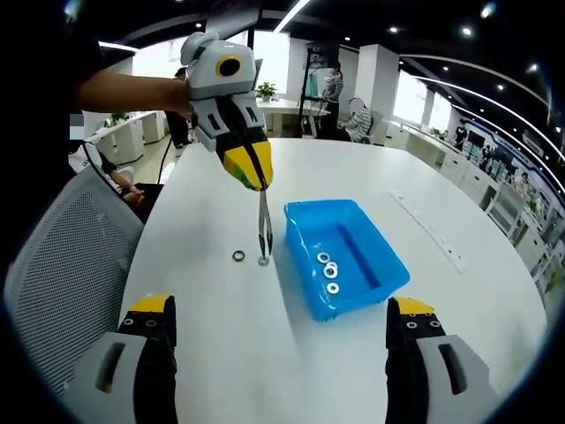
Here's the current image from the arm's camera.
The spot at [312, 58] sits 54.7in from the camera.
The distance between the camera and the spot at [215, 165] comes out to 19.2in.
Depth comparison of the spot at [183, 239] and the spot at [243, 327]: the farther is the spot at [183, 239].
